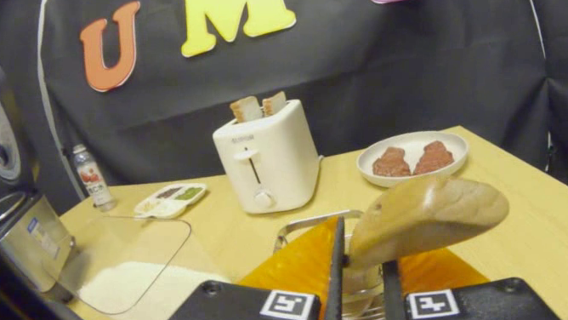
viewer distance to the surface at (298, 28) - 64.8 cm
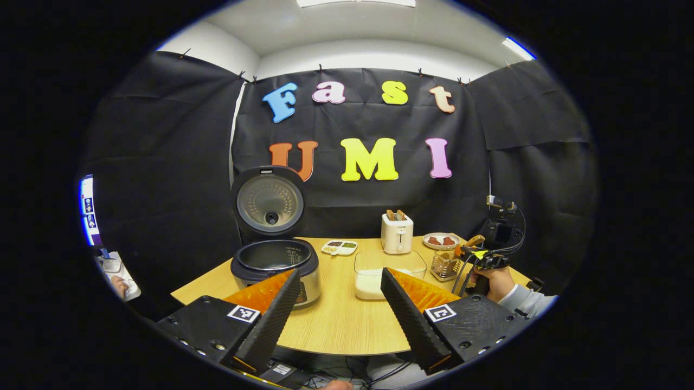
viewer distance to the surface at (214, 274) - 42.4 cm
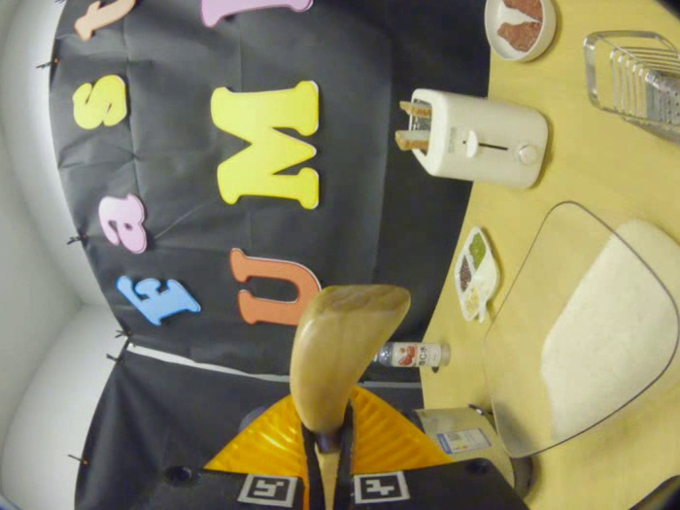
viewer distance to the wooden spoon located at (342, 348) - 9.7 cm
